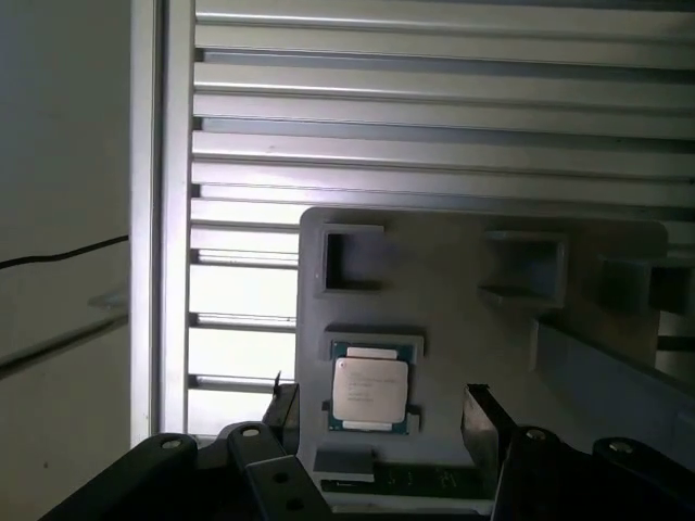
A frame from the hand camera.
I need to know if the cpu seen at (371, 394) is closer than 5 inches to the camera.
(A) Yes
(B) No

(B)

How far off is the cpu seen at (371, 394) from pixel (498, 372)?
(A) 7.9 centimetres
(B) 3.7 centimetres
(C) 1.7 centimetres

(A)

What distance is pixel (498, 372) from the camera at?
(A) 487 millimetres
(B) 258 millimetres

(B)

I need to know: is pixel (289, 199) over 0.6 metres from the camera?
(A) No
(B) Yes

(A)

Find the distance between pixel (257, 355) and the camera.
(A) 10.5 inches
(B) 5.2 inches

(A)

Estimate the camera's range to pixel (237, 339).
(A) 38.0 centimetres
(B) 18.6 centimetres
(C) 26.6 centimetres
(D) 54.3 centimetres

(C)

